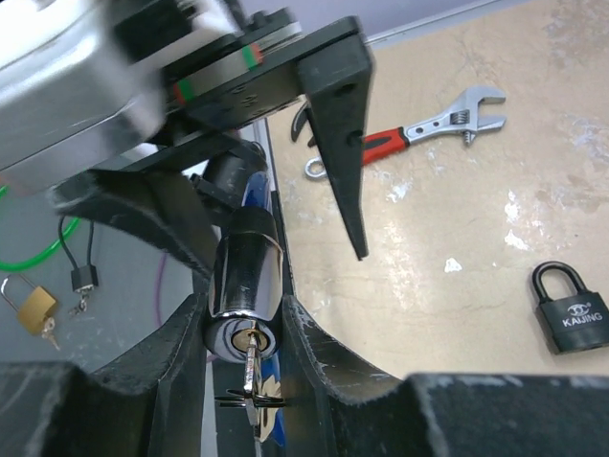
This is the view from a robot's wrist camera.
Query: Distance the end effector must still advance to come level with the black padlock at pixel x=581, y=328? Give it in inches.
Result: 4.5in more.
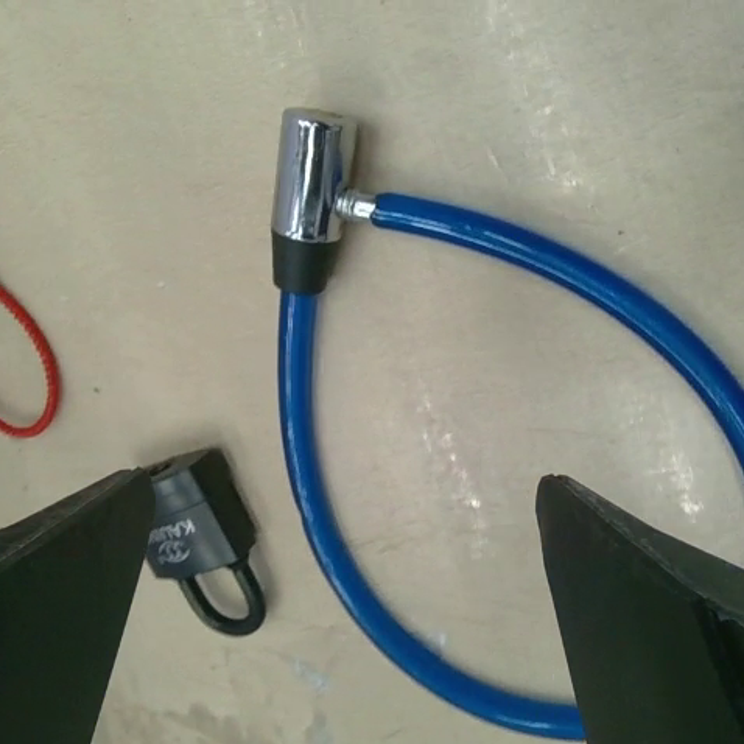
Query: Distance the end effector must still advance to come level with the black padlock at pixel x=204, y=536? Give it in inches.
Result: 2.3in more.
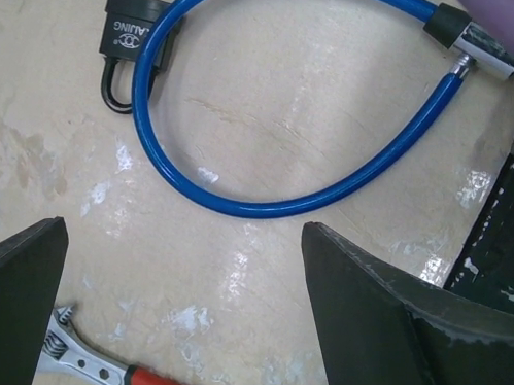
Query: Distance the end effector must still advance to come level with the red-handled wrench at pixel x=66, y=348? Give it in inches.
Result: 1.6in more.
